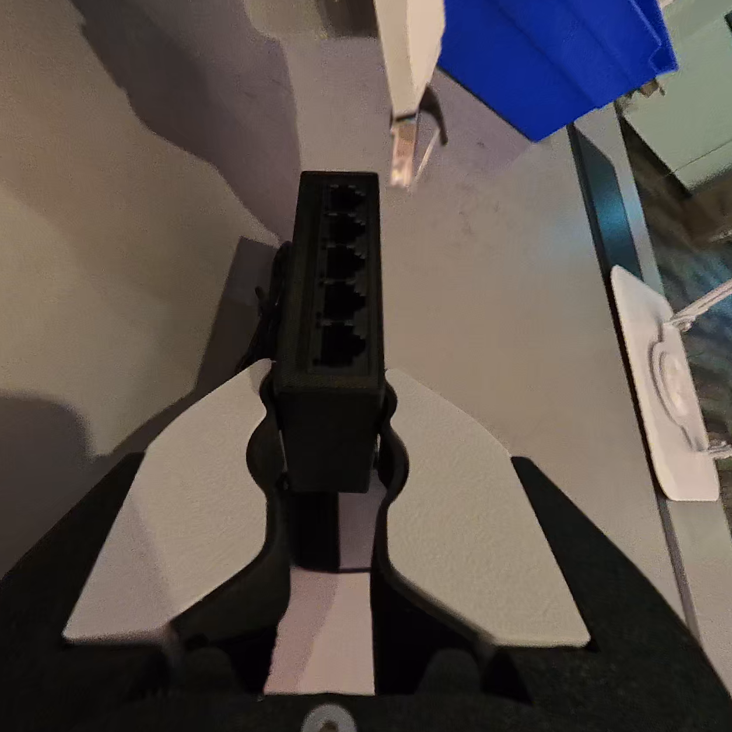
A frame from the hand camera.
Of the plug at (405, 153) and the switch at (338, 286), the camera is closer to the switch.
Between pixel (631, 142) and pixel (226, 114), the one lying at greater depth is pixel (631, 142).
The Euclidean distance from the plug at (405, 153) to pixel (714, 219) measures 581 centimetres.
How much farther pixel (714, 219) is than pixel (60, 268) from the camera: 468 centimetres.
